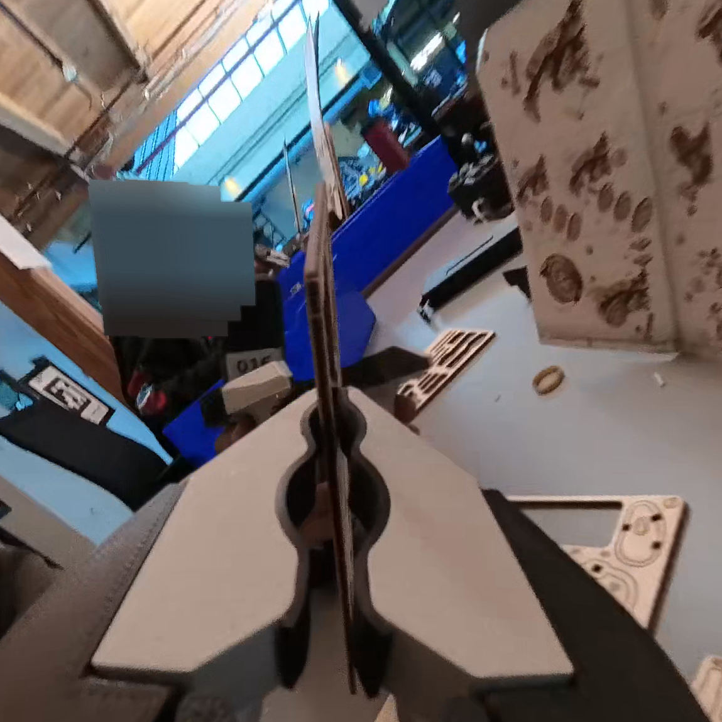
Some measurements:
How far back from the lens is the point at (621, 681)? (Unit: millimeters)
59 mm

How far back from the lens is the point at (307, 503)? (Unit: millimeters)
103 mm

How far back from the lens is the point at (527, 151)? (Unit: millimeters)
281 mm

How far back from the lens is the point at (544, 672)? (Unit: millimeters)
60 mm

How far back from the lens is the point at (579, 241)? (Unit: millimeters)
274 mm

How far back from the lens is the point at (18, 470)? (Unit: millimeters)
3834 mm

